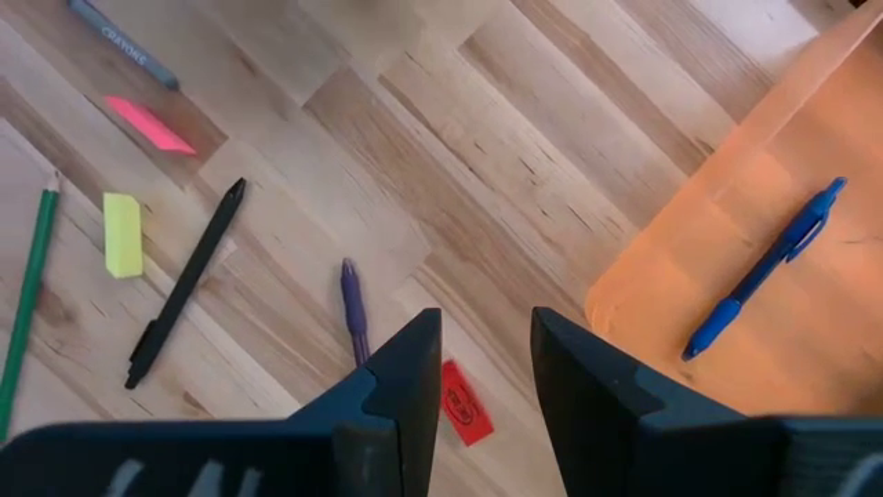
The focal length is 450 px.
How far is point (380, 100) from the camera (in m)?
0.271
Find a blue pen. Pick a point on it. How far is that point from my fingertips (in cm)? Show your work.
Where the fingertips would meet: pixel (494, 326), depth ≈ 10.9 cm
Blue pen: pixel (762, 269), depth ≈ 26.7 cm
Ahead = object depth - fingertip depth = 26.7 - 10.9 = 15.8 cm
Right of the fingertips ≈ 17.7 cm
Down from the fingertips ≈ -0.6 cm
Distance = √(ahead² + right² + down²) = √(15.8² + 17.7² + (-0.6)²) = 23.7 cm
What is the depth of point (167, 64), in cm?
27.0
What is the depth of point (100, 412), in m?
0.275
